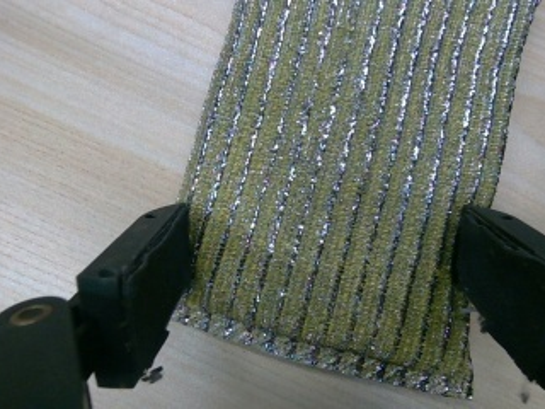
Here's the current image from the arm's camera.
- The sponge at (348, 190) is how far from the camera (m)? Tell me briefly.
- The sponge at (348, 190) sits about 0.096m away.
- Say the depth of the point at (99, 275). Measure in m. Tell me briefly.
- About 0.063m.
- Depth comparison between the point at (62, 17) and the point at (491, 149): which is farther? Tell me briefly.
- The point at (62, 17), it's more distant.
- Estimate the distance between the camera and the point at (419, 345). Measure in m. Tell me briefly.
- Around 0.090m.
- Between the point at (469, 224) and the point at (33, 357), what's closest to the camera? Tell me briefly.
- The point at (33, 357) is the nearer one.
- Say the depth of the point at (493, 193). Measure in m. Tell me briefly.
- 0.095m, roughly.
